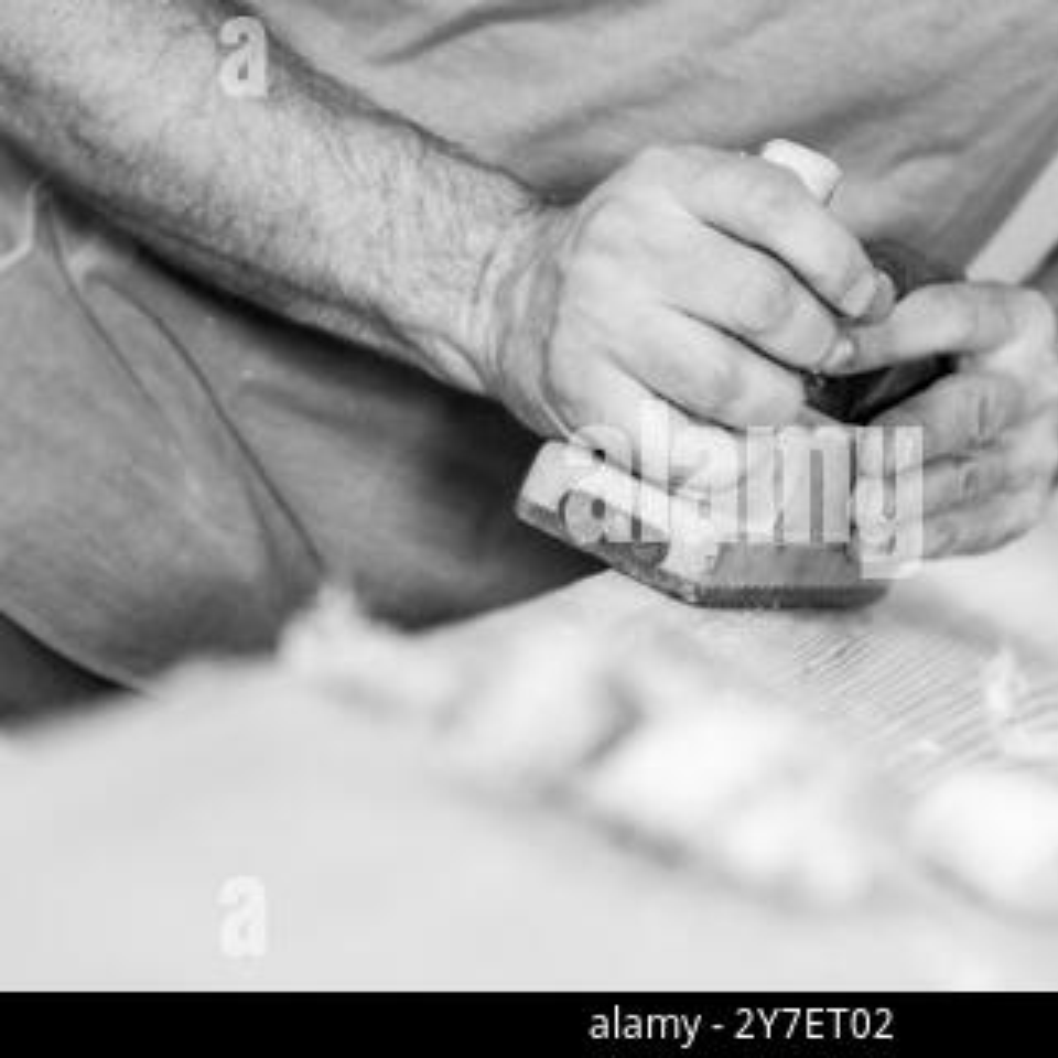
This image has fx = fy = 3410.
1. Looking at this photo, what's the depth of the hand plane @ (791, 490)? Reply in plain English.
The depth is 128 cm.
